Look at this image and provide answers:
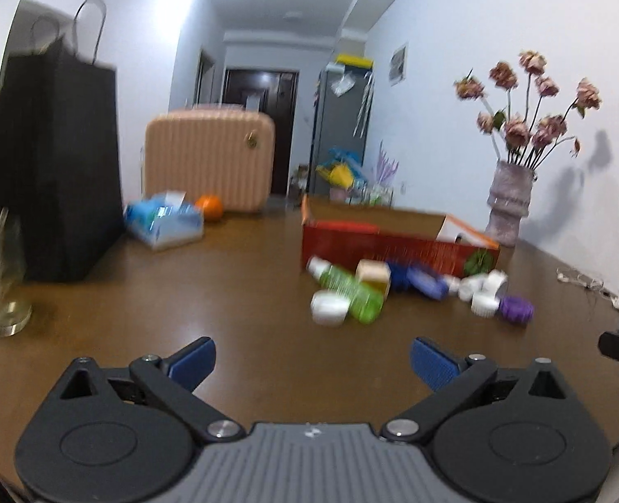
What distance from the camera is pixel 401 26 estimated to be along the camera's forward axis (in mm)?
2071

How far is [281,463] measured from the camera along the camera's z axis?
46 millimetres

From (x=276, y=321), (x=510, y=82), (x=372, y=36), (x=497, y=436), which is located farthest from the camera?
(x=372, y=36)

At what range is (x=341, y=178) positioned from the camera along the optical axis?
284.5 cm

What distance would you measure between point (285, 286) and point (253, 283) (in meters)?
0.041

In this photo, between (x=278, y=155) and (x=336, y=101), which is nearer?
(x=336, y=101)

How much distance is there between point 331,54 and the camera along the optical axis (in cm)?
415.3

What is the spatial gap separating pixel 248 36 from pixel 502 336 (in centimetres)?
509.1

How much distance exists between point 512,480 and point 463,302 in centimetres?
40.4

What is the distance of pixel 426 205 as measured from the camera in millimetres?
1763

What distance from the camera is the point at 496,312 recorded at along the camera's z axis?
369mm

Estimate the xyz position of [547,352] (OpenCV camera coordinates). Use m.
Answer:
(0.294, 0.121, 0.277)

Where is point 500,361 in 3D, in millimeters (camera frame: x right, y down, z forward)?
(204, 115, 265)

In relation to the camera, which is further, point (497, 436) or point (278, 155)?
point (278, 155)

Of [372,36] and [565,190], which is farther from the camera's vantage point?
[372,36]

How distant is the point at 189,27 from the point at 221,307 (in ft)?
10.928

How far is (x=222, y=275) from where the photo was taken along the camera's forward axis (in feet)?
1.317

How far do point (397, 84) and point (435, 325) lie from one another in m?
2.492

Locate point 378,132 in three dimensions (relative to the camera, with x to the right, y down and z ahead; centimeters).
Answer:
(66.1, -115.6, 275.2)

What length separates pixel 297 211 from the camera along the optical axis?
79.3 cm

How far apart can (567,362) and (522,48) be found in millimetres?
1226

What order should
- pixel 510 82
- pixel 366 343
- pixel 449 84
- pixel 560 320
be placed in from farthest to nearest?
pixel 449 84, pixel 510 82, pixel 560 320, pixel 366 343

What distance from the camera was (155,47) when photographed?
2.166 m
